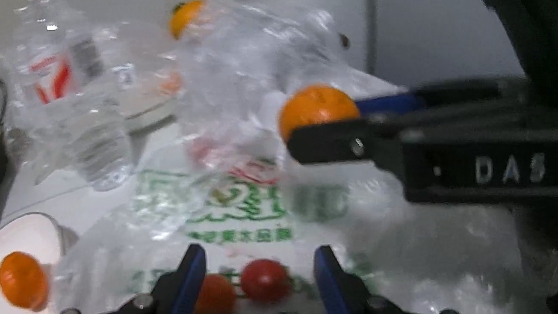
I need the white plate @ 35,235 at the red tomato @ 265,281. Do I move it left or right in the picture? right
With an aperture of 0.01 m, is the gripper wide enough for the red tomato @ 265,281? no
